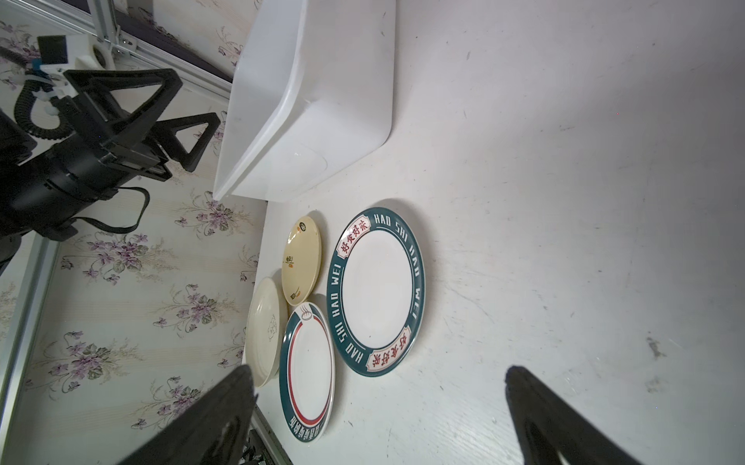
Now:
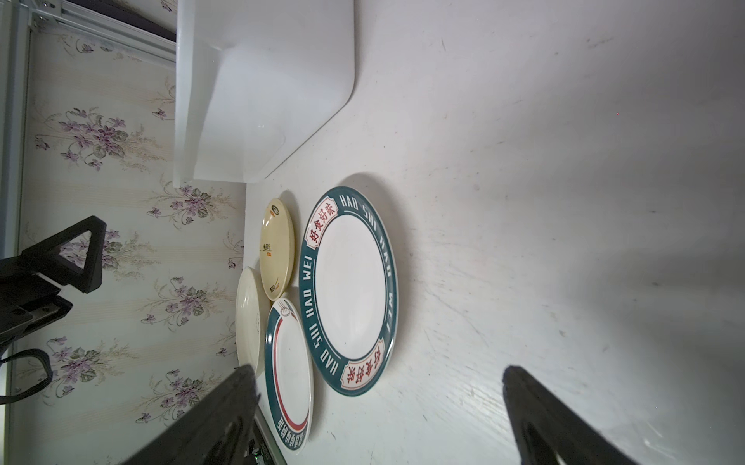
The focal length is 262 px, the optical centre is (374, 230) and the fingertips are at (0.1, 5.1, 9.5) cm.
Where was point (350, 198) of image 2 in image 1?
[384, 216]
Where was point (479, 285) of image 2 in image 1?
[488, 280]
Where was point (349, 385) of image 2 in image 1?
[375, 368]
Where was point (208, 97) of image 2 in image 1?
[282, 133]
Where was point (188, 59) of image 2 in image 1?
[288, 107]
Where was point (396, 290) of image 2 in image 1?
[424, 285]
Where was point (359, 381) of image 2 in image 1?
[385, 363]
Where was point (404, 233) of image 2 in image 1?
[429, 244]
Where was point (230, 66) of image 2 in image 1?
[309, 113]
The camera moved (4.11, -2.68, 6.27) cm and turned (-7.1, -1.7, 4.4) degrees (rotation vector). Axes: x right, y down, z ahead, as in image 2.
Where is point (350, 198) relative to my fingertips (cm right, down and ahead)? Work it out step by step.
Same point in image 1: (384, 216)
Lens distortion: small
Without the rotation = (384, 216) rotated by (7.1, 1.7, -4.4) degrees = (390, 182)
Shift in x = 390 − 350 = 40 px
Pixels from centre = 390 − 374 = 16 px
Depth = (focal length × move right − pixels from centre × move ahead) ÷ shift = (262 × 4.11 − 16 × 6.27) ÷ 40 = (1076.82 − 100.32) ÷ 40 = 976.5 ÷ 40 = 24.4 cm
Right of the camera = (x − centre x) × depth ÷ focal length = (350 − 374) × 24.4 ÷ 262 = -2.2 cm
Down from the camera = (y − centre y) × depth ÷ focal length = (198 − 230) × 24.4 ÷ 262 = -3.0 cm
From the fingertips = (right, down, depth) − fingertips = (-2.2, -3.0, 24.4) − (0.1, 5.1, 9.5) = (-2.3, -8.1, 14.9) cm
Would closing now pinch that exact spot? no
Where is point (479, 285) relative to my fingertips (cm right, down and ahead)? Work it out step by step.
Same point in image 1: (488, 280)
Lens distortion: small
Without the rotation = (488, 280) rotated by (7.1, 1.7, -4.4) degrees = (498, 238)
Shift in y = 238 − 285 = -47 px
Pixels from centre = 238 − 230 = 8 px
Depth = (focal length × move down − pixels from centre × move ahead) ÷ shift = (262 × (-2.68) − 8 × 6.27) ÷ (-47) = (-702.16 − 50.16) ÷ (-47) = -752.32 ÷ (-47) = 16.0 cm
Right of the camera ≈ 6.4 cm
Down from the camera ≈ 3.1 cm
From the fingertips = (right, down, depth) − fingertips = (6.4, 3.1, 16.0) − (0.1, 5.1, 9.5) = (6.3, -2.0, 6.5) cm
Would closing now pinch that exact spot? no
